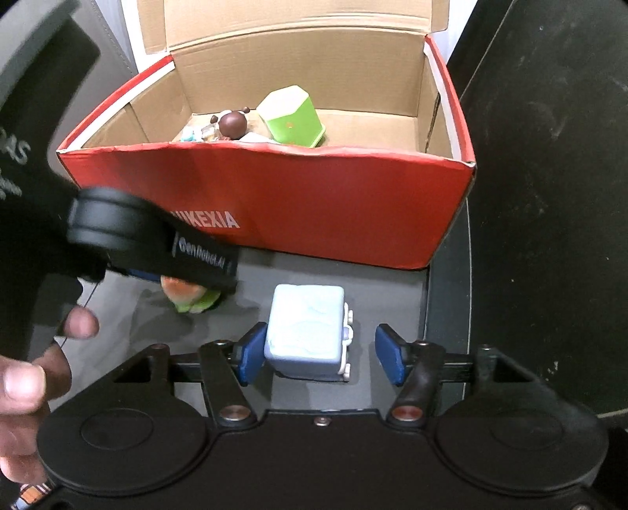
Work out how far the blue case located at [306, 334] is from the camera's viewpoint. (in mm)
119 mm
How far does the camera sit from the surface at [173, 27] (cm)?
23.1 cm
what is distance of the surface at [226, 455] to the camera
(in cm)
4.5 cm
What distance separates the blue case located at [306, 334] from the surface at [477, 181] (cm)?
19.5 cm
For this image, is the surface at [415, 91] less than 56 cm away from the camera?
Yep
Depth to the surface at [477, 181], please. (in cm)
21.7 cm
